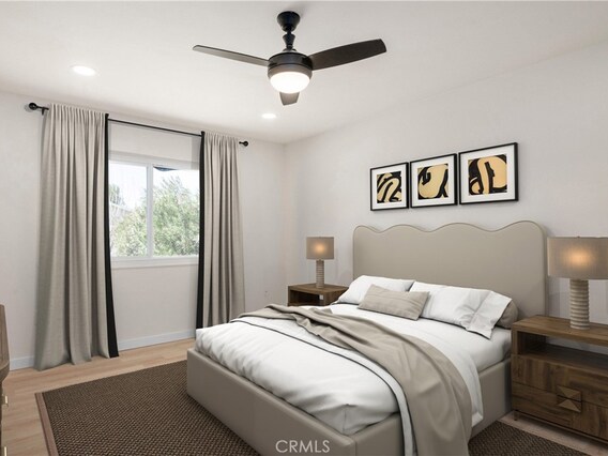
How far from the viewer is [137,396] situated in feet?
9.63

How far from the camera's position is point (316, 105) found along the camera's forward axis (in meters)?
3.96

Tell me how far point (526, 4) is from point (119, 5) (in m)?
2.36

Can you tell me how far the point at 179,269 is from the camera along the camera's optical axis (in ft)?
15.0

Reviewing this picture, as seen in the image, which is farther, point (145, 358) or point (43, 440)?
point (145, 358)

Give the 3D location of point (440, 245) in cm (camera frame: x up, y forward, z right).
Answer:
(-16, 364, 125)

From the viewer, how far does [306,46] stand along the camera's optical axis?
2.74 meters

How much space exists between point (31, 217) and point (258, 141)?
280 centimetres

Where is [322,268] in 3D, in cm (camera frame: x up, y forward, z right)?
(-46, 450, 21)

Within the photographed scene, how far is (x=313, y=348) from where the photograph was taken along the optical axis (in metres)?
2.32

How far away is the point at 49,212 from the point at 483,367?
386 cm

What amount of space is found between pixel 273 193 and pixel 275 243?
0.70 meters

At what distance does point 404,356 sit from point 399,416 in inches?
13.4

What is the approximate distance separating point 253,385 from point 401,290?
1784 mm

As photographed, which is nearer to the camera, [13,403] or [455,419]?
[455,419]

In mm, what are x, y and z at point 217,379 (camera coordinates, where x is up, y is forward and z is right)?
(-974, 2491, -556)

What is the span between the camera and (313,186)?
5113 mm

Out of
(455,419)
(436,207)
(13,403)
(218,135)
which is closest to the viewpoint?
(455,419)

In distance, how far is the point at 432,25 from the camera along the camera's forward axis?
2504mm

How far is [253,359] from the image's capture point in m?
2.27

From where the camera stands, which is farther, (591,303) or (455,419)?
(591,303)

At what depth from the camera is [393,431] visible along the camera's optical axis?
180cm

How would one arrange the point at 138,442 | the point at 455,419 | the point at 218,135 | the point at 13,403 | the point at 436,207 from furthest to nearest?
the point at 218,135 → the point at 436,207 → the point at 13,403 → the point at 138,442 → the point at 455,419
